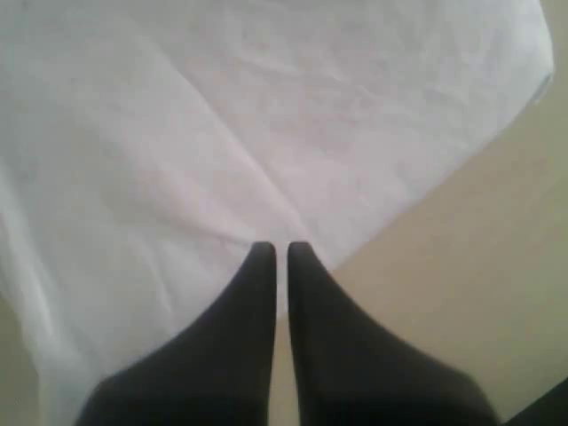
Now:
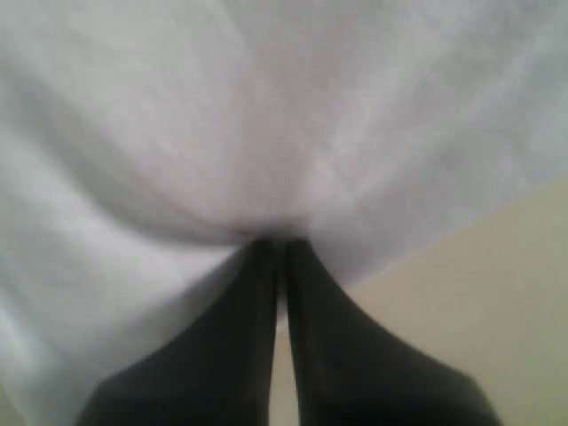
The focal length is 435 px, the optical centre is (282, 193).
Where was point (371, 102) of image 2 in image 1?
[288, 160]
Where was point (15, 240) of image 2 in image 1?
[55, 259]
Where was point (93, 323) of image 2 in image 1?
[105, 320]
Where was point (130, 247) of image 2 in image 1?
[132, 263]
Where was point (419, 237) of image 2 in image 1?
[330, 249]
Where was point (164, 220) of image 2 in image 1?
[155, 243]
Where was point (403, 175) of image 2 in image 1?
[314, 207]
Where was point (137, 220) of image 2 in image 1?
[137, 244]
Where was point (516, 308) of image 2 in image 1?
[405, 299]
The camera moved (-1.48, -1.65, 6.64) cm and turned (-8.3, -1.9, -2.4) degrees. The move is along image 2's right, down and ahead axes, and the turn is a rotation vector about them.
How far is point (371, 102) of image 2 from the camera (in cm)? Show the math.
In image 1: (288, 160)
Lens distortion: small
Corrected for the turn = (288, 160) rotated by (8.3, 1.9, 2.4) degrees = (306, 96)
Parallax in x = 306 - 371 = -65 px
Pixels from centre = 306 - 282 = 24 px
Depth = (focal length × move right - pixels from centre × move ahead) / parallax = (435 × (-1.48) - 24 × 6.64) / (-65) = (-643.8 - 159.36) / (-65) = -803.16 / (-65) = 12.4 cm
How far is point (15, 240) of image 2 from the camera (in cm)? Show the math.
In image 1: (55, 259)
Lens distortion: small
Corrected for the turn = (55, 259) rotated by (8.3, 1.9, 2.4) degrees = (74, 186)
Parallax in x = 74 - 15 = 59 px
Pixels from centre = 74 - 282 = -208 px
Depth = (focal length × move right - pixels from centre × move ahead) / parallax = (435 × (-1.48) - (-208) × 6.64) / 59 = (-643.8 - (-1381.12)) / 59 = 737.32 / 59 = 12.5 cm
